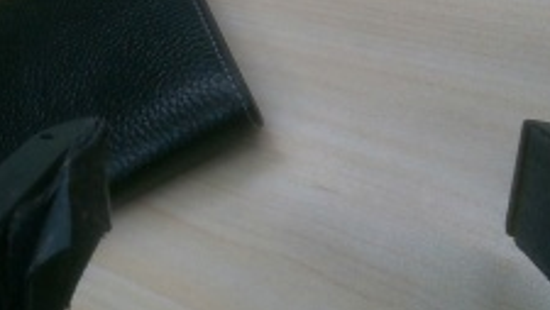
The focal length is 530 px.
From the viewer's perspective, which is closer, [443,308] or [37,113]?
[443,308]

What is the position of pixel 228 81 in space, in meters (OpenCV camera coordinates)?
(-0.013, -0.021, 0.149)

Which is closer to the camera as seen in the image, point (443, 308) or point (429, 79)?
point (443, 308)

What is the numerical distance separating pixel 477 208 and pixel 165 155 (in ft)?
0.275

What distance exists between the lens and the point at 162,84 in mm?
155

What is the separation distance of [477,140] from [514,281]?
0.037 meters

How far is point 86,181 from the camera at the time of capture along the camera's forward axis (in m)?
0.084

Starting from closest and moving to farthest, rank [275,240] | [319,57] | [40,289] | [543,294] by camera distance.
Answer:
[40,289], [543,294], [275,240], [319,57]

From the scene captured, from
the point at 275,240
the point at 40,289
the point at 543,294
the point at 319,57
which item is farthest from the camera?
the point at 319,57

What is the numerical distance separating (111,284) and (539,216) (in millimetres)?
112

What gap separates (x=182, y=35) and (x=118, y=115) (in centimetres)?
3.2

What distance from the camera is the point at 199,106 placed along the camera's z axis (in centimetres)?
14.8

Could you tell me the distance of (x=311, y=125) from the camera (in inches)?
6.24

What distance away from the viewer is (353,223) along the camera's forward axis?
143 millimetres

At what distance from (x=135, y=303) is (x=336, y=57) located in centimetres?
9.3

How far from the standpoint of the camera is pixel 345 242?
0.141 metres

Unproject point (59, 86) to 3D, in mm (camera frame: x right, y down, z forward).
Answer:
(-70, -22, 169)

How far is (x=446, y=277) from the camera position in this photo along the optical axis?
132 millimetres

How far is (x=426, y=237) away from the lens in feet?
0.449

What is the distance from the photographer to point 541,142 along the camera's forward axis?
0.290ft

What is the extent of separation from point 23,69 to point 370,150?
4.68 inches

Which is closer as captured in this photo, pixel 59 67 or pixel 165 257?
pixel 165 257

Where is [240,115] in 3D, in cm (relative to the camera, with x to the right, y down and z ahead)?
(-1.0, -1.1, 14.6)
